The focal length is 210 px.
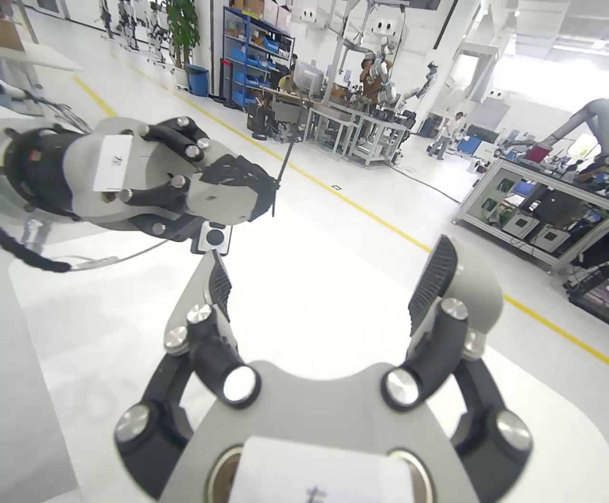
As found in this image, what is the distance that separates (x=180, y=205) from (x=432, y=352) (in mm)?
151

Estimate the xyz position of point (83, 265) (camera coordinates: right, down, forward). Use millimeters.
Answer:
(-445, 57, 395)

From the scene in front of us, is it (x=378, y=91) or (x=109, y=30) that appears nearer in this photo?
(x=378, y=91)

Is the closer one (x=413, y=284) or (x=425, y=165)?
(x=413, y=284)

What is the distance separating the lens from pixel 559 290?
2305 millimetres

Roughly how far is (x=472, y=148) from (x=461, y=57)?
2.124 m

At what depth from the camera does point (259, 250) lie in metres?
0.562

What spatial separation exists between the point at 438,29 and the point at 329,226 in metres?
5.568

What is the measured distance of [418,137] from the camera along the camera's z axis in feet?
20.875

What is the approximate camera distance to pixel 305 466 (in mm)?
43

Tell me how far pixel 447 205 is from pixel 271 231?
3812 millimetres

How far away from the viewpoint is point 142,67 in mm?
4486

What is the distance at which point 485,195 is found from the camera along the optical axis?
280.9cm

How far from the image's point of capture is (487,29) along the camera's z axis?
15.259ft

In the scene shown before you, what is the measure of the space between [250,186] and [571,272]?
3.858 meters

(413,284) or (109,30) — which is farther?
(109,30)

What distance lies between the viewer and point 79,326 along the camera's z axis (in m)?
0.320

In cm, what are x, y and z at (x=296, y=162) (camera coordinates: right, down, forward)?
(-40.1, -111.3, 323.6)

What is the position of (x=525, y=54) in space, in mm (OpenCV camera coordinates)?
(4387, -3908, 4571)

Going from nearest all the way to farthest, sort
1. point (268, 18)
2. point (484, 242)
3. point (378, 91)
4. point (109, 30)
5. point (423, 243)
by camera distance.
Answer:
point (423, 243) → point (484, 242) → point (378, 91) → point (268, 18) → point (109, 30)

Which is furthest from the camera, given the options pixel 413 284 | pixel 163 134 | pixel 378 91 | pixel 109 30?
pixel 109 30

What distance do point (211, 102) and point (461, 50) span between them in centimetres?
573.4

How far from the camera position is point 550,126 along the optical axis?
4127 millimetres
